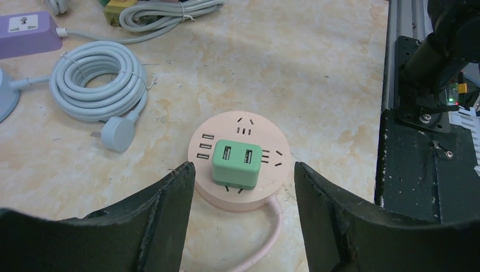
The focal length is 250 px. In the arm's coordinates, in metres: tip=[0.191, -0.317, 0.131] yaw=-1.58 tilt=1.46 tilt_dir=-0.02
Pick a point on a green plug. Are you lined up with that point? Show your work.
Green plug: pixel (237, 156)
Going straight down, the gripper lands at: (238, 220)
Offset right in the picture ≈ -0.003 m
Offset up in the picture ≈ 0.032 m
Picture right, in the arm's axes = (cos(yaw), sin(yaw)) = (cos(-1.58), sin(-1.58)) = (-0.009, -1.000)
Picture up, in the arm's axes = (-sin(yaw), cos(yaw)) = (1.000, -0.009)
Move = offset right × picture right + offset up × picture up = -0.003 × (-0.009, -1.000) + 0.032 × (1.000, -0.009) = (0.032, 0.003) m
New position = tip + move = (0.191, -0.317) + (0.032, 0.003) = (0.223, -0.314) m
Length of the move = √(0.032² + 0.003²) = 0.032 m
Lined up (within 0.02 m)? 0.032 ≥ 0.02, so no
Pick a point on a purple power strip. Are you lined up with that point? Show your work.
Purple power strip: pixel (29, 37)
Going straight down, the gripper lands at: (238, 220)
Offset right in the picture ≈ -0.284 m
Offset up in the picture ≈ 0.224 m
Picture right, in the arm's axes = (cos(yaw), sin(yaw)) = (cos(-1.58), sin(-1.58)) = (-0.009, -1.000)
Picture up, in the arm's axes = (-sin(yaw), cos(yaw)) = (1.000, -0.009)
Move = offset right × picture right + offset up × picture up = -0.284 × (-0.009, -1.000) + 0.224 × (1.000, -0.009) = (0.227, 0.282) m
New position = tip + move = (0.191, -0.317) + (0.227, 0.282) = (0.418, -0.035) m
Length of the move = √(0.227² + 0.282²) = 0.362 m
Lined up (within 0.02 m)? 0.362 ≥ 0.02, so no
